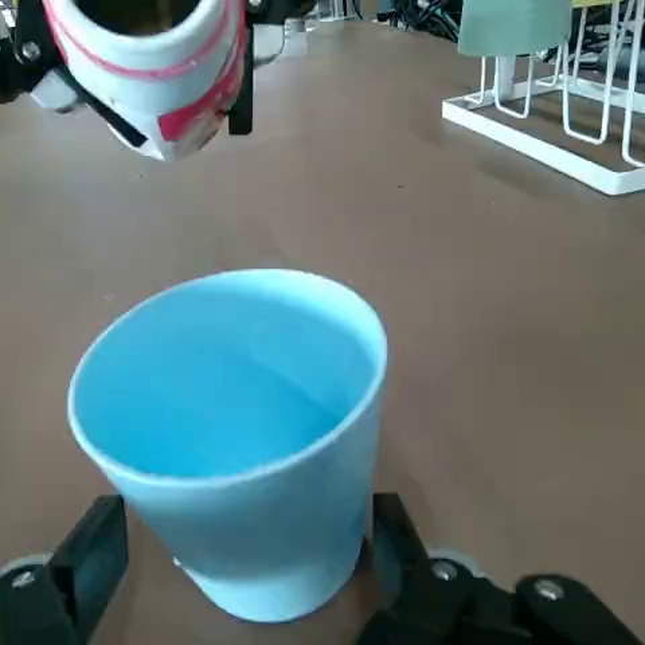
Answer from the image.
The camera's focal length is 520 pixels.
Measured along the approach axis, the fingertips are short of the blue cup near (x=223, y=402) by 0.016 m.
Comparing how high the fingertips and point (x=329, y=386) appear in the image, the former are lower.
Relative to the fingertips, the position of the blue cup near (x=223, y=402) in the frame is higher.
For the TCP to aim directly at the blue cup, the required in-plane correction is 0.010 m left and 0.028 m up.
